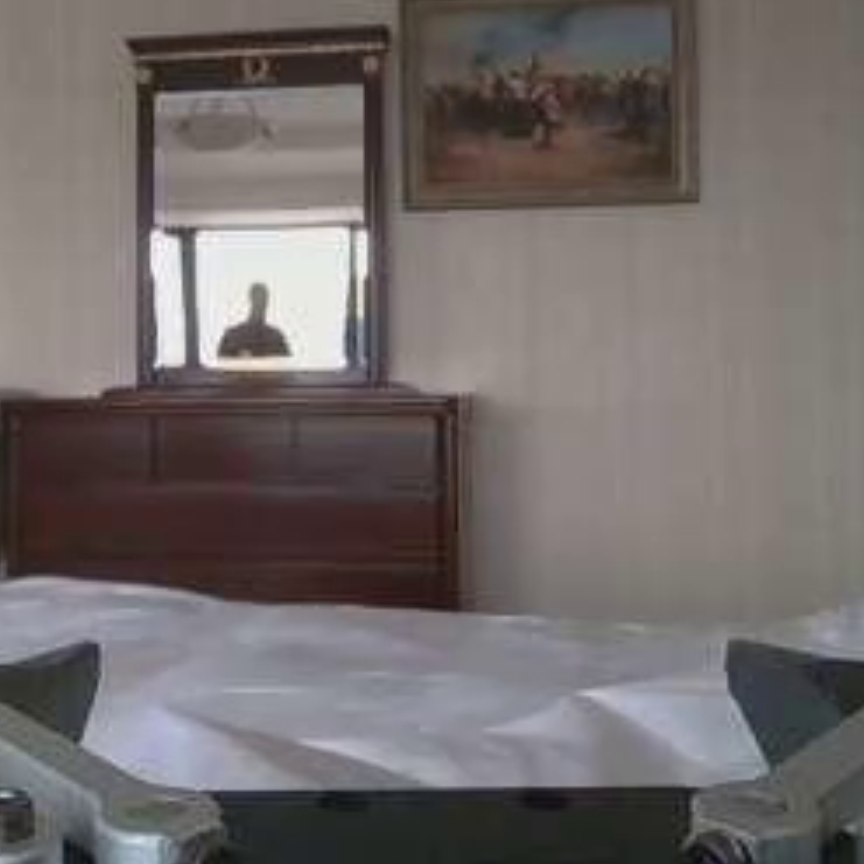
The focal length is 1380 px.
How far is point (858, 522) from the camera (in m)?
3.643
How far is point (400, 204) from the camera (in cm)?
384.9
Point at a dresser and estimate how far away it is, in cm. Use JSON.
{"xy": [285, 494], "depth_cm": 340.8}
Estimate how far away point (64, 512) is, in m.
3.496
